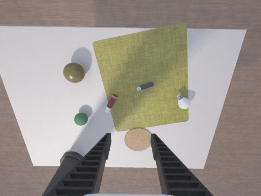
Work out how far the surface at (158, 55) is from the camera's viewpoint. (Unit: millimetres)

368 millimetres

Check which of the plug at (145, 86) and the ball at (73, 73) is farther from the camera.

the plug

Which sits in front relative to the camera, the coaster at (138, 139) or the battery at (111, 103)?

the battery

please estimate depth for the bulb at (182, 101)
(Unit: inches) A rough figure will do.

15 inches

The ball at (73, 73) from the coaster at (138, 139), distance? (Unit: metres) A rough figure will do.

0.31 metres

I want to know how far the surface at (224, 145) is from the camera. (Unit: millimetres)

1568 millimetres

